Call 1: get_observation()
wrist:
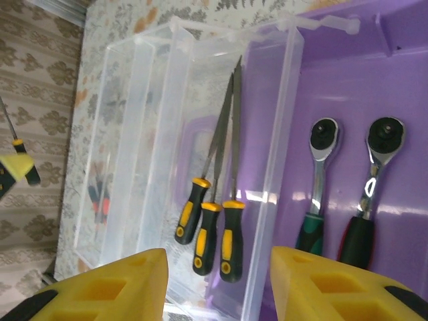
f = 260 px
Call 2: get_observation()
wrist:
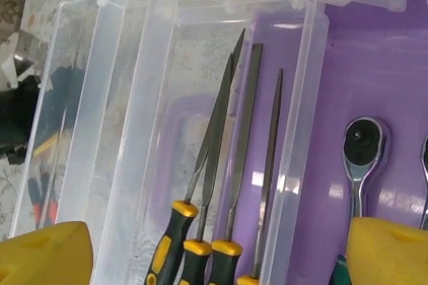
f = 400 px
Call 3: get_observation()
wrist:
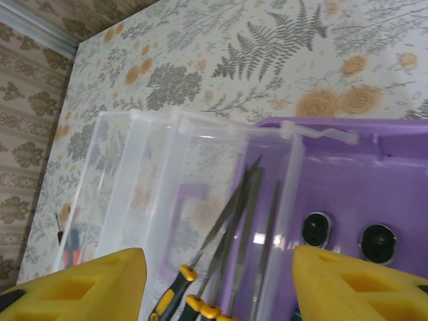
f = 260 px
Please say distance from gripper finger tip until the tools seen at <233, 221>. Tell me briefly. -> Distance from the fingertips to the tools seen at <233, 221>: 118mm.
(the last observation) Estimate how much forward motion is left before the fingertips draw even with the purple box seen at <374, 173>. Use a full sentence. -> The axial distance from the jaws to the purple box seen at <374, 173> is 130mm.
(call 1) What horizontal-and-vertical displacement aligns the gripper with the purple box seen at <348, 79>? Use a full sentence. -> For a straight-on approach to the purple box seen at <348, 79>, shift the end effector 121mm to the right and 38mm up.
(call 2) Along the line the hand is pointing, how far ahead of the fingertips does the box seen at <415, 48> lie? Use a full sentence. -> The forward offset of the box seen at <415, 48> from the gripper's fingertips along the tool axis is 163mm.
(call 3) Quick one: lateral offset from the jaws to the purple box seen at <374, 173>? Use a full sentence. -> I need to move sideways to line up with the purple box seen at <374, 173>, and the move is 139mm to the right.
